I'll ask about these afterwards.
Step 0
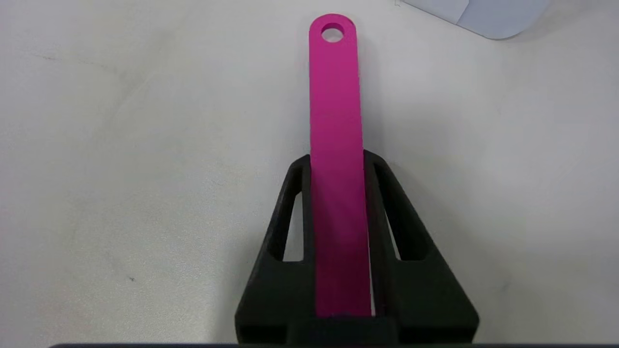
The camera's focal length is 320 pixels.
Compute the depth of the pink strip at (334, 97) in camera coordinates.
About 12.4 cm.
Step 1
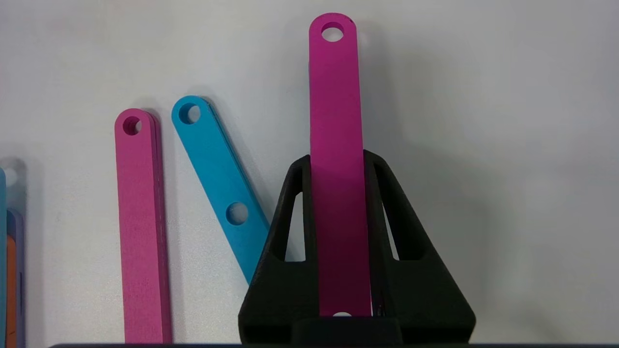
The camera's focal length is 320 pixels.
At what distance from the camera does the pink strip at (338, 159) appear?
About 12.0 cm.
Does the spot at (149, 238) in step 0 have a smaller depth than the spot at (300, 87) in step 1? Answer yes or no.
Yes.
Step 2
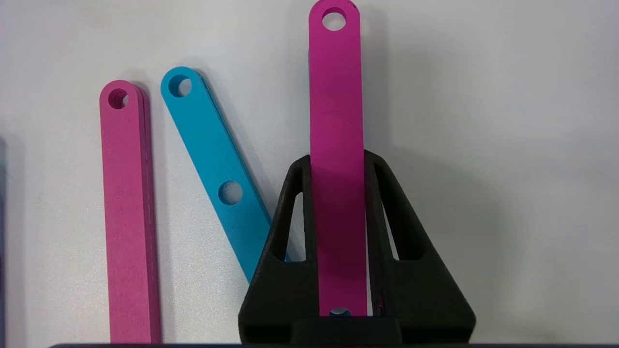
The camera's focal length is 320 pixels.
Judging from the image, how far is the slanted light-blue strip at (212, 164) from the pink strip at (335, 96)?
About 5.7 cm.
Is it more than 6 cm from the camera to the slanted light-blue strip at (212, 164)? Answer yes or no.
Yes.
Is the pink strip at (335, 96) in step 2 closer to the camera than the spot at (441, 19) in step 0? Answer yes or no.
Yes.
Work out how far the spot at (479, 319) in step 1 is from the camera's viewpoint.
About 13.1 cm.
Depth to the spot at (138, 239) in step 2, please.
About 13.1 cm.
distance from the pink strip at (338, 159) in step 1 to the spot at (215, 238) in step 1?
About 7.0 cm.
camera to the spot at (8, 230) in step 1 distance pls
About 14.9 cm.
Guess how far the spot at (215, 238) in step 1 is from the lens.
About 14.5 cm.
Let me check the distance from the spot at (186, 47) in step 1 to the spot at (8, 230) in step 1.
About 12.2 cm.
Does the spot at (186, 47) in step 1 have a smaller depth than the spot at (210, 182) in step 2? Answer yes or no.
No.
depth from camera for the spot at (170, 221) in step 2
About 13.7 cm.
